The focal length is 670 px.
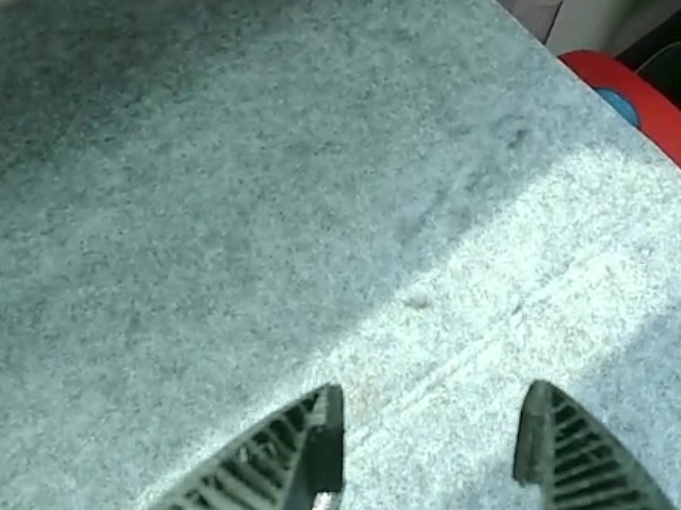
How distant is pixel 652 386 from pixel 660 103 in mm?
548

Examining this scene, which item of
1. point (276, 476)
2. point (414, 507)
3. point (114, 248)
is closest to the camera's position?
point (276, 476)

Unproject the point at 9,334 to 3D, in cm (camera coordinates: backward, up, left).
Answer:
(-30.7, -3.5, 14.5)

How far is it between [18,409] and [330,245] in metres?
0.152

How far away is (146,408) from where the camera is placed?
295 millimetres

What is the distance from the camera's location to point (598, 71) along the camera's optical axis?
0.770 metres

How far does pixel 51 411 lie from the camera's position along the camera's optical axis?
0.967 feet

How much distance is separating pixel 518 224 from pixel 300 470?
0.252 meters

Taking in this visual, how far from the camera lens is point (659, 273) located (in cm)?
32.6

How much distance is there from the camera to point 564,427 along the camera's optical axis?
0.364 ft

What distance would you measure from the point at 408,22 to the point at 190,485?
333 millimetres

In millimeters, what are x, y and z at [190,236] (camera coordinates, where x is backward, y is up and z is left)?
(-327, 9, 71)

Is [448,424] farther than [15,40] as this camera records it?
No

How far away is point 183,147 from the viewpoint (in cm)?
34.7

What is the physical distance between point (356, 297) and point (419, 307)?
0.099 feet

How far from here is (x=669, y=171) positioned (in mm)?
350

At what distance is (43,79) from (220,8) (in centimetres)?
10.0

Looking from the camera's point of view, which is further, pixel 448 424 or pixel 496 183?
pixel 496 183

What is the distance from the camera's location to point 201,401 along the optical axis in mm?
297

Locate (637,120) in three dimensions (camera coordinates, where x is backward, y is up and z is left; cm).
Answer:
(-73.5, 15.2, -33.4)

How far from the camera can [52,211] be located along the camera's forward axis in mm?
331

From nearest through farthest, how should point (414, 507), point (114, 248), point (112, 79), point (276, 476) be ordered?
point (276, 476) < point (414, 507) < point (114, 248) < point (112, 79)

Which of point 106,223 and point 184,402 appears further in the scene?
point 106,223
